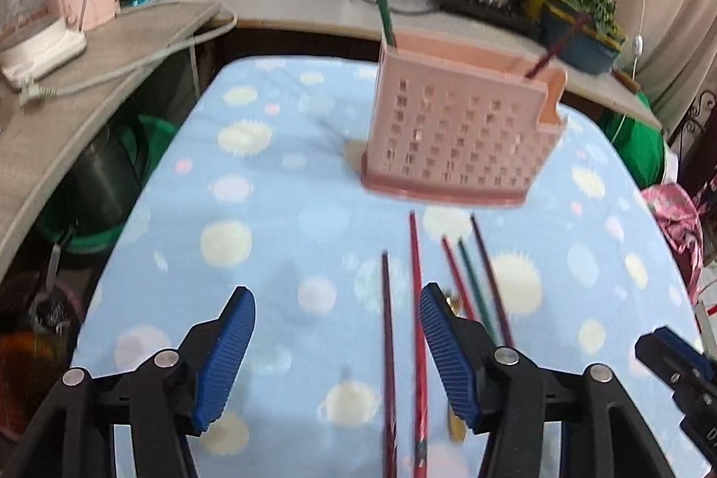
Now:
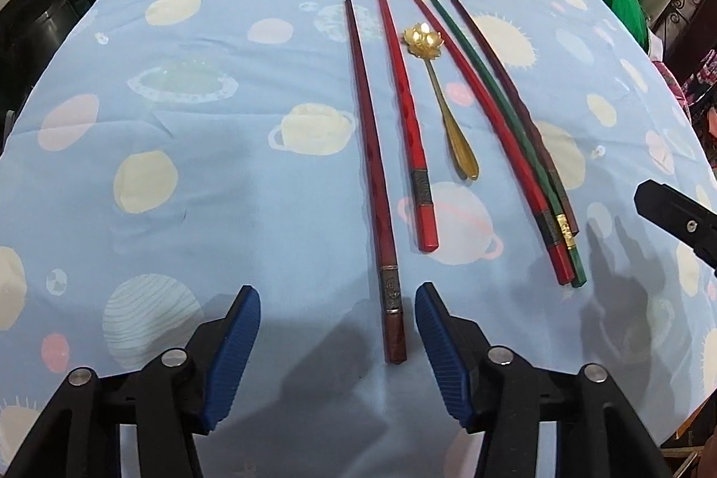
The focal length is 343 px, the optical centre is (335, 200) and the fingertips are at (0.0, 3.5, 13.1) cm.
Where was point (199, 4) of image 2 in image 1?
[251, 244]
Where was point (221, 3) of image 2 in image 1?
[271, 247]
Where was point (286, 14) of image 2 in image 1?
[330, 271]
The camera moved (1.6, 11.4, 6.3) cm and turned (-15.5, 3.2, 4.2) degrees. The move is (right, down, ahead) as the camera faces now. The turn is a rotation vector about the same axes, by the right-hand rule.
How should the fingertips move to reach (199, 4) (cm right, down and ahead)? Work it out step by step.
Same point in image 1: (251, 244)
Lens distortion: too large to triangulate
Estimated depth ≈ 21.4 cm
Right of the camera ≈ -10.3 cm
Down from the camera ≈ -14.8 cm
From the fingertips = (right, down, depth) − fingertips = (-10.3, -14.8, 21.4) − (0.0, 3.5, 13.1) = (-10.3, -18.3, 8.3) cm
Between the fingers? no
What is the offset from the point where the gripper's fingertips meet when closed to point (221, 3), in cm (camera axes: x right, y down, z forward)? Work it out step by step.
Same point in image 1: (271, 247)
Lens distortion: too large to triangulate
Estimated depth ≈ 21.5 cm
Right of the camera ≈ -8.5 cm
Down from the camera ≈ -14.7 cm
From the fingertips = (right, down, depth) − fingertips = (-8.5, -14.7, 21.5) − (0.0, 3.5, 13.1) = (-8.5, -18.2, 8.4) cm
Between the fingers? no
